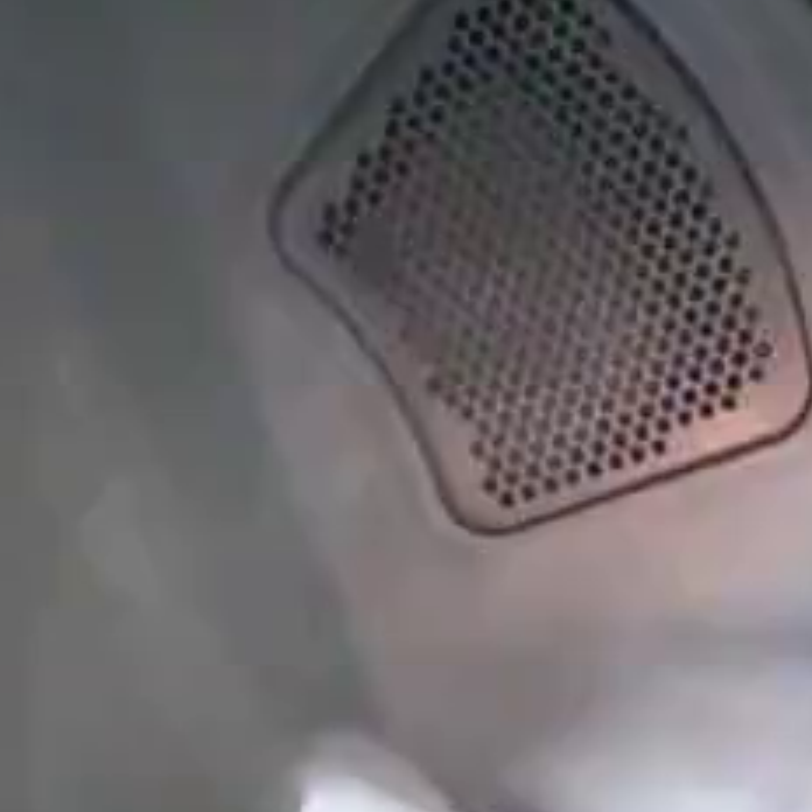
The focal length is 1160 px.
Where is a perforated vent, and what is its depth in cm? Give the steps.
Pixel: (558, 236)
Endpoints: (396, 32), (687, 468)
Size in the image = √((687 − 396)² + (468 − 32)²) = 524 px
True size ≈ 20.0 cm
Depth = focal length × true size / size in the image = 1160 × 20.0 / 524 = 44.3 cm
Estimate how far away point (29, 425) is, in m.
0.481
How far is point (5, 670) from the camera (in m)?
0.502
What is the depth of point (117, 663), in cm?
49.8
